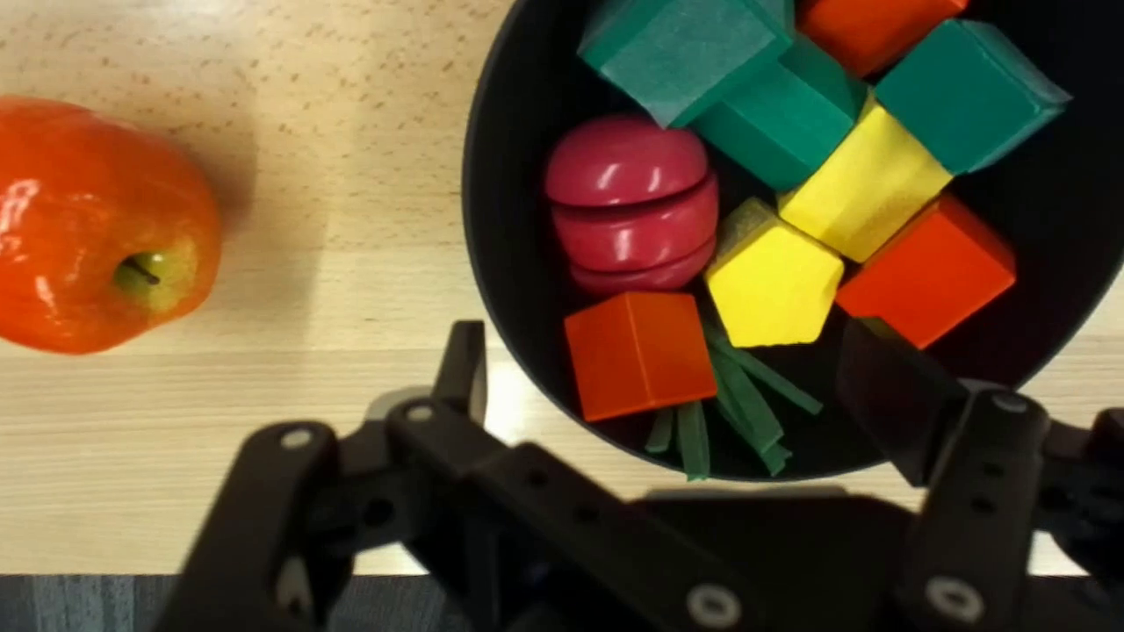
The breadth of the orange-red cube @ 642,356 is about 4 centimetres.
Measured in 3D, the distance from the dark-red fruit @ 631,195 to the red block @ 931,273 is 9 centimetres.
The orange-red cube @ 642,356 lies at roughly 19 centimetres from the camera.
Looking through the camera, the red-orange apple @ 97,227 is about 18 centimetres away.
